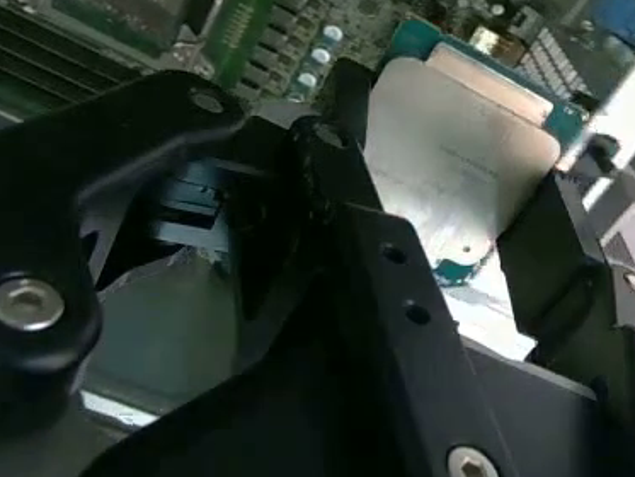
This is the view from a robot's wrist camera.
Tell me how far into the scene the surface at (x=194, y=270) sits, measured from the camera. Answer in centimeters. The camera is 33.2 cm from the surface at (x=194, y=270).
distance from camera to the surface at (x=419, y=224)? Answer in centimeters. I'd estimate 14.9 cm.
Less than 7 cm between the lens and the silvery cpu at (x=457, y=159)? No
Given the surface at (x=552, y=443) and the surface at (x=579, y=14), return the one farther from the camera. The surface at (x=579, y=14) is further.
Estimate the distance that separates the surface at (x=552, y=443) and the surface at (x=419, y=224). Answer in centimeters. 7.5 cm or so.
